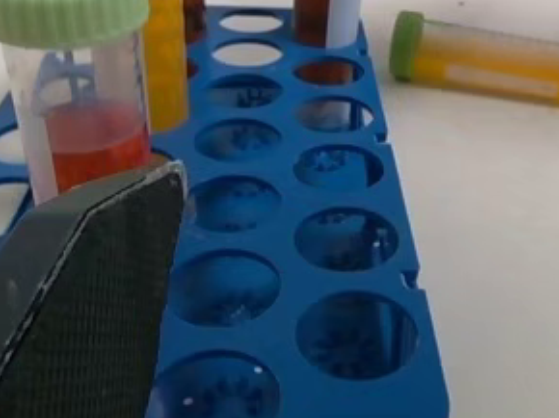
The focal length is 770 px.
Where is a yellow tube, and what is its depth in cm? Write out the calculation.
Location: (432, 52)
Opposite edges: (498, 95), (510, 35)
Size in the image = sqrt((510 - 498)**2 + (95 - 35)**2) = 61 px
True size ~ 3.2 cm
Distance = focal length * true size / size in the image = 770 * 3.2 / 61 = 40.4 cm
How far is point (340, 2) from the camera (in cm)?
30.8
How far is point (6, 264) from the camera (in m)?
0.069
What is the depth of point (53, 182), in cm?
17.1
